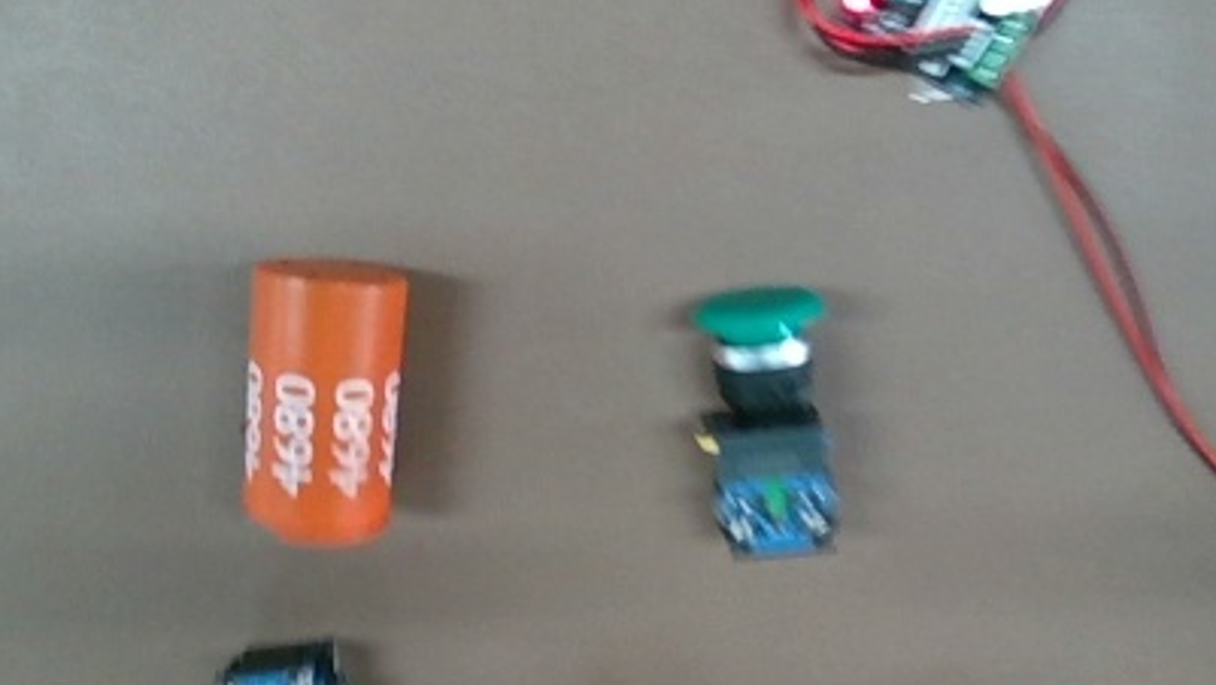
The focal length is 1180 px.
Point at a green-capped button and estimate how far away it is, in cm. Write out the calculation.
Position in the image: (744, 316)
Edges: (695, 315), (823, 315)
Size in the image = 823 - 695 = 128 px
Physical size ~ 3.8 cm
Depth = focal length * physical size / size in the image = 1180 * 3.8 / 128 = 35.0 cm
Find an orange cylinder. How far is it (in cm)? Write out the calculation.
Position in the image: (329, 316)
Edges: (310, 544), (332, 263)
Size in the image = sqrt((332 - 310)**2 + (544 - 263)**2) = 282 px
Physical size ~ 8.5 cm
Depth = focal length * physical size / size in the image = 1180 * 8.5 / 282 = 35.6 cm
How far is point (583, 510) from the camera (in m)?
0.395
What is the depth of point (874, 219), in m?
0.361
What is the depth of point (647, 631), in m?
0.406
